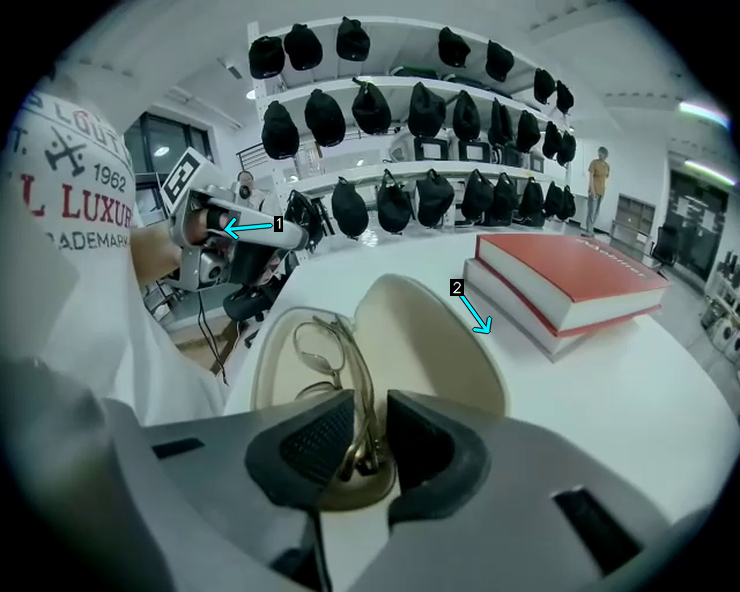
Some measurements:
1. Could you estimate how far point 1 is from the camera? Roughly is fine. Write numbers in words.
One hundred thirty-two millimetres.
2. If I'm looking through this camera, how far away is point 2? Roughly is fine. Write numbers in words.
One hundred sixty-six millimetres.
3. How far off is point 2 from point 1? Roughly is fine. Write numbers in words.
Two hundred eighty-five millimetres.
